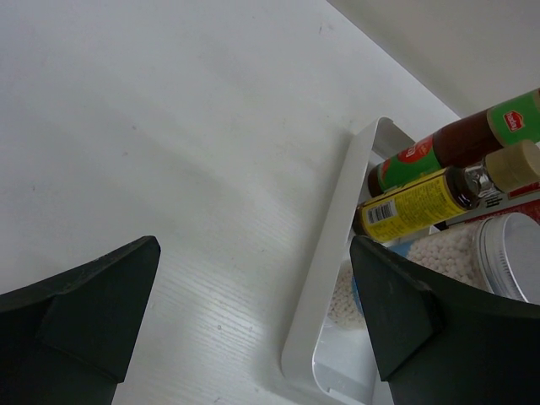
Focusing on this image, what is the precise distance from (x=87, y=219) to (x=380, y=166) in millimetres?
275

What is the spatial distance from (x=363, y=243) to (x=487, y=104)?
52.4 centimetres

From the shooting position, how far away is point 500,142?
0.804 feet

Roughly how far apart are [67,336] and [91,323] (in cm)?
1.1

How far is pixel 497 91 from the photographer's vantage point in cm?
49.2

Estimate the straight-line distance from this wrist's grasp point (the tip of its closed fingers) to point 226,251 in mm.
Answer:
110

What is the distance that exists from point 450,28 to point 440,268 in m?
0.420

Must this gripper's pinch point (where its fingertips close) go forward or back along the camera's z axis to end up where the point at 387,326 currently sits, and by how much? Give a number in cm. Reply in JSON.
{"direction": "back", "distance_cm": 4.3}

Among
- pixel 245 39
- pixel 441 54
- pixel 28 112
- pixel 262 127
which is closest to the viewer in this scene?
pixel 28 112

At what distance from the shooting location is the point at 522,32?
423 mm

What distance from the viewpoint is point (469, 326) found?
63mm

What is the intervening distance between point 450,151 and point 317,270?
148 millimetres

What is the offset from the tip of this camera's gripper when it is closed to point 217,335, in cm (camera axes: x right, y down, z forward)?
(-2.8, 7.4, 8.1)

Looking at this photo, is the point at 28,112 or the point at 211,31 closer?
the point at 28,112

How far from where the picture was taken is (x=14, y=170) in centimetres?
20.8

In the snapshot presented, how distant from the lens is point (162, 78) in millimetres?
283

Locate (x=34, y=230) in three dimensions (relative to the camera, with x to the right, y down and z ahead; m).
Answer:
(-0.142, 0.015, 0.202)

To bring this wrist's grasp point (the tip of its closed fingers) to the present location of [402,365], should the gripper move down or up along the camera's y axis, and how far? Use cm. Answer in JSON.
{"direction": "down", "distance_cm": 3.0}

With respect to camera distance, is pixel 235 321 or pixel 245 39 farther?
pixel 245 39

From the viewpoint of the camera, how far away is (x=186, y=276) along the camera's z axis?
0.235m

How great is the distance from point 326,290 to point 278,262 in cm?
5.0

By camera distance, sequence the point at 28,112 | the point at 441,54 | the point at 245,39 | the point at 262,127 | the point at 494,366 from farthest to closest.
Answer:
the point at 441,54 → the point at 245,39 → the point at 262,127 → the point at 28,112 → the point at 494,366

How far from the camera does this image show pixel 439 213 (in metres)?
0.250

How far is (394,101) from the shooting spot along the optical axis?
43.8cm

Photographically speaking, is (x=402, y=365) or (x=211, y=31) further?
(x=211, y=31)

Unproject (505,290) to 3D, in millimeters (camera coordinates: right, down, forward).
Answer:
(116, 40, 156)

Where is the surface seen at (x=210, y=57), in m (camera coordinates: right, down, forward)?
(-0.051, -0.144, 0.316)
